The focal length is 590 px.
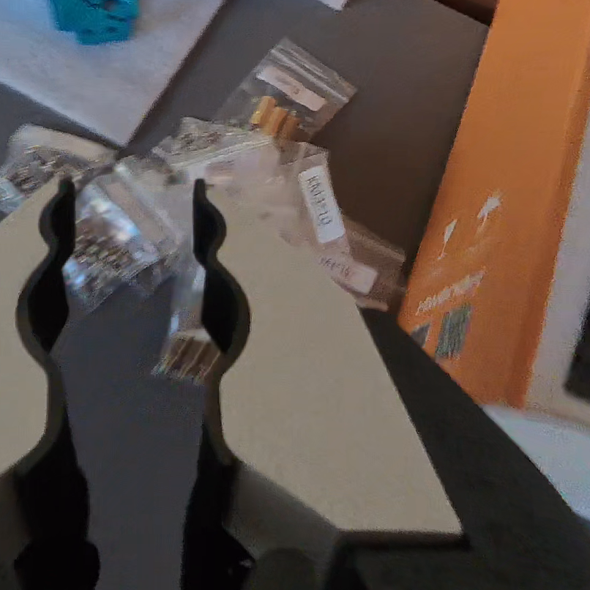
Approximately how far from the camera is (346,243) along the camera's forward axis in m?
0.224

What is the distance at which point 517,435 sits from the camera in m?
0.177

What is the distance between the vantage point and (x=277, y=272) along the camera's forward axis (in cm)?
10.5

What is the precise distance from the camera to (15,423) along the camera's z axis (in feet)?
0.228

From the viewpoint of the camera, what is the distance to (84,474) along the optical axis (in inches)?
7.99

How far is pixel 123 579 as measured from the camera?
200 millimetres

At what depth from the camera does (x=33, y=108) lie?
0.227 meters

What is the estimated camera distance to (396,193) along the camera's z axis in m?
0.259

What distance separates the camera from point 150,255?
0.715 ft
